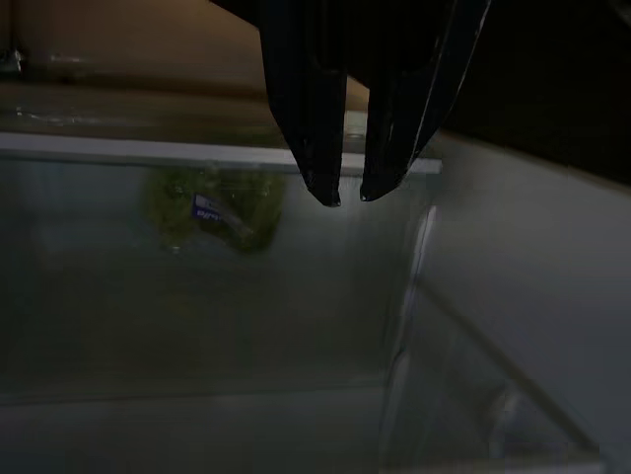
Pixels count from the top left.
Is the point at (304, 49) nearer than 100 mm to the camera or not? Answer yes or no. yes
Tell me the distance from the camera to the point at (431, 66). 67 mm
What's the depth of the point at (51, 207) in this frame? 446 mm
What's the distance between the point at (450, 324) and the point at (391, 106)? 288 mm
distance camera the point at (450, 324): 327 mm
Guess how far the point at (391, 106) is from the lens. 74 mm
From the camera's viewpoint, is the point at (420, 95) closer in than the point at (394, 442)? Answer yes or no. yes
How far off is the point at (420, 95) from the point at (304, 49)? 23 mm
